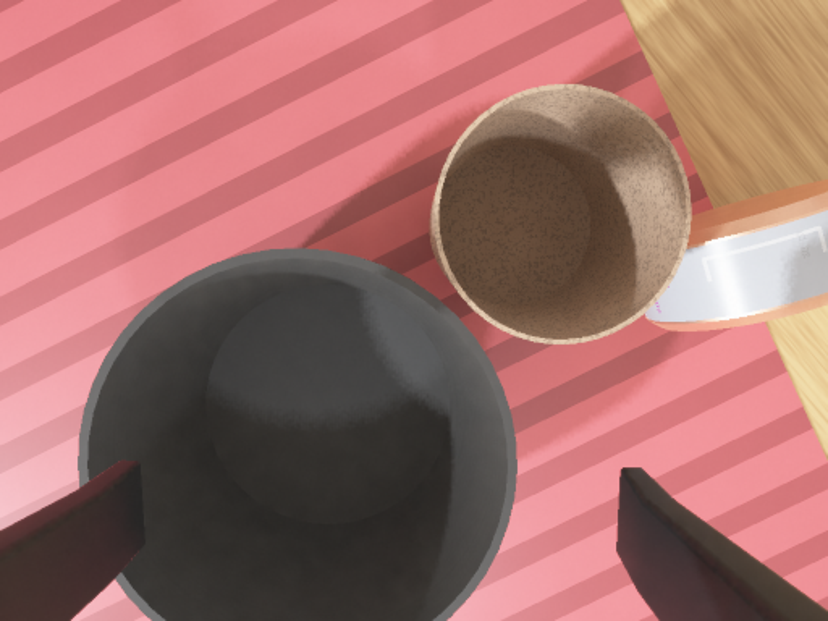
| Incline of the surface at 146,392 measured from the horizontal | 83 deg |
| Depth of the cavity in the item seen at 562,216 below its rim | 0.095 m |
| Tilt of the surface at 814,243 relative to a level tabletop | 0 deg |
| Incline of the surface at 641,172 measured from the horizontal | 89 deg |
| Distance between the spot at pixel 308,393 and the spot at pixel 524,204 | 0.124 m |
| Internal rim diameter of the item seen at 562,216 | 0.071 m |
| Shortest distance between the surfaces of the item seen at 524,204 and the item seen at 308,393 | 0.005 m |
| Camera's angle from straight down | 5 deg |
